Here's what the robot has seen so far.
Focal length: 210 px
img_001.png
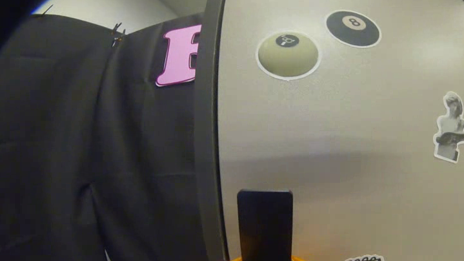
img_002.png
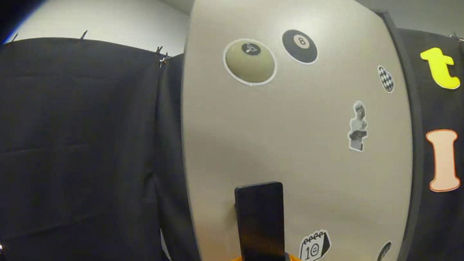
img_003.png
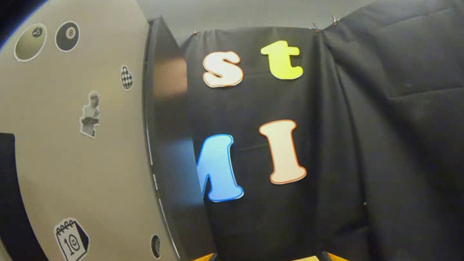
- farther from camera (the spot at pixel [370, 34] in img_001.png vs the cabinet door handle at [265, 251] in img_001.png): The spot at pixel [370, 34] in img_001.png.
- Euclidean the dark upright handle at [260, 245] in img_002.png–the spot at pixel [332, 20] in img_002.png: 28 cm.
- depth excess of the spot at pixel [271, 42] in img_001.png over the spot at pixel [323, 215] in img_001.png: 2 cm.
